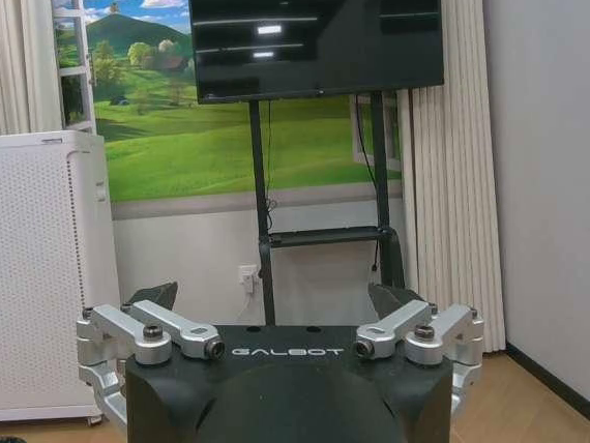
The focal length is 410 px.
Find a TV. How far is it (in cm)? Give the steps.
Location: (313, 22)
Edges: (192, 28), (440, 12)
Size in pixels = √((440 - 192)² + (28 - 12)²) = 249 px
True size ≈ 95.9 cm
Depth = focal length · true size / size in pixels = 410 · 95.9 / 249 = 157.9 cm
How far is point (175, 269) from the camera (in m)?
1.920
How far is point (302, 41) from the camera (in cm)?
156.3
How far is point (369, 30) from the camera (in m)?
1.562
